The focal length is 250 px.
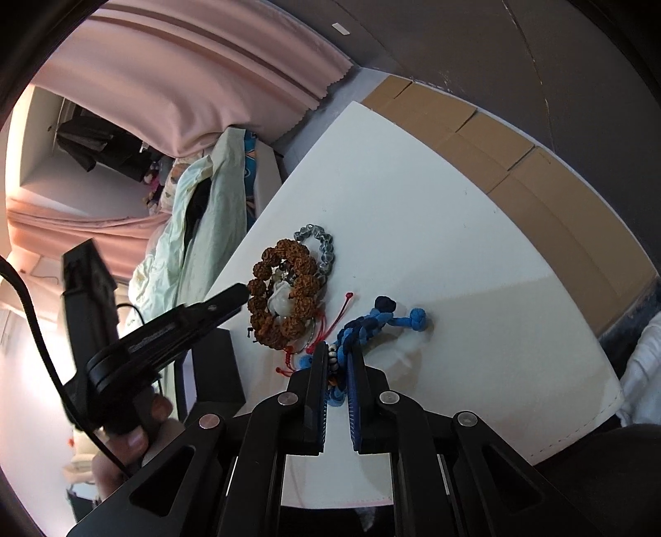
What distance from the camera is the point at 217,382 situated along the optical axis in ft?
0.821

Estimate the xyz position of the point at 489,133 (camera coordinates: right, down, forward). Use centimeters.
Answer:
(45.0, -43.7, 54.0)

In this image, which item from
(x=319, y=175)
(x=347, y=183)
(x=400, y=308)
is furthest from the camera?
(x=319, y=175)

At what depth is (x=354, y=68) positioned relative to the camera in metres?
1.257

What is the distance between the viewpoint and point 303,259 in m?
0.200

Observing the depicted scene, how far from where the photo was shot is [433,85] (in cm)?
71.5

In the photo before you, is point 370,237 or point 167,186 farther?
point 167,186

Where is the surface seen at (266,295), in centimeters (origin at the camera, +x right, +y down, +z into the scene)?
(-6.5, 1.1, 23.8)

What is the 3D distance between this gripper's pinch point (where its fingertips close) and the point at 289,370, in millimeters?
98

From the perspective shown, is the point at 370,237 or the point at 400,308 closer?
the point at 400,308

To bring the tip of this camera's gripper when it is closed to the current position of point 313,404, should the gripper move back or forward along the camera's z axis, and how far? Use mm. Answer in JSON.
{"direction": "back", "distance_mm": 56}

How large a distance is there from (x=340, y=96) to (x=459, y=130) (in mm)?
1003

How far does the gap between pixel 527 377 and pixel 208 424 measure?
0.123 m

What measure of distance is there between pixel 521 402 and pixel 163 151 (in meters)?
1.861

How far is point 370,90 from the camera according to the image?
1053 millimetres

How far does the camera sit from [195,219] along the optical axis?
30.71 inches

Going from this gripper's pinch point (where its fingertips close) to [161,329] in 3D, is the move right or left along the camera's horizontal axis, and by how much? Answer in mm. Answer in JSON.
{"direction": "left", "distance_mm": 102}

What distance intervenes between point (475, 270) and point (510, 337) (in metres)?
0.039

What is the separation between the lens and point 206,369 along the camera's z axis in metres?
0.254

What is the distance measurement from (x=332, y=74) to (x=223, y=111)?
27.84 inches

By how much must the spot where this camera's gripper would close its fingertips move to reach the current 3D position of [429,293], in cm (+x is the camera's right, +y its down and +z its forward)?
(5.2, -3.2, 0.5)

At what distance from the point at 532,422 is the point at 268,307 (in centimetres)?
21.3

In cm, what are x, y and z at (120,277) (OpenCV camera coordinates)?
(-213.5, -6.7, 187.6)

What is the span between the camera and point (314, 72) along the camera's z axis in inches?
44.91

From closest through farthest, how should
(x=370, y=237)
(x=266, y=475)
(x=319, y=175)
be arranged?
(x=266, y=475)
(x=370, y=237)
(x=319, y=175)

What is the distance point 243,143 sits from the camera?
3.843 feet

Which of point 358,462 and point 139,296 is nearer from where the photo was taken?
point 358,462
